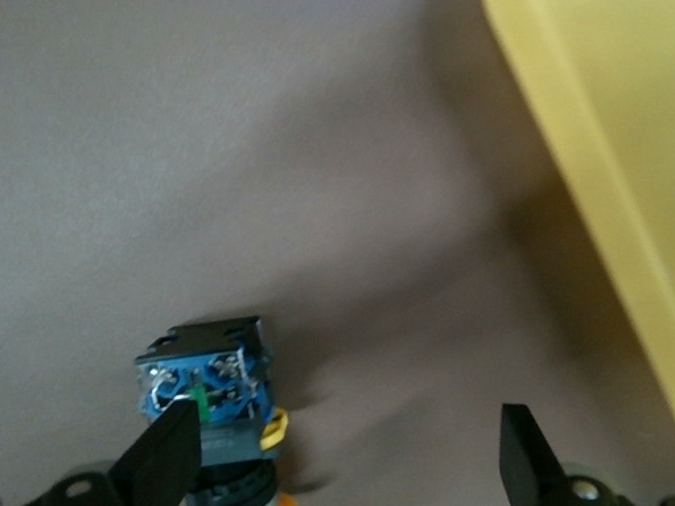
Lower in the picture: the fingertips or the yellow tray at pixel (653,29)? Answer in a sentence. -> The fingertips are lower in the picture.
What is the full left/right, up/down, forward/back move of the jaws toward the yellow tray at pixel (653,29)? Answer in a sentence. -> Seen from the gripper's frame, the fingertips reach the yellow tray at pixel (653,29) by moving 9.7 centimeters right, 12.5 centimeters up and 1.6 centimeters forward.
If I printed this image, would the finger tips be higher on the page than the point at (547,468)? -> Yes.
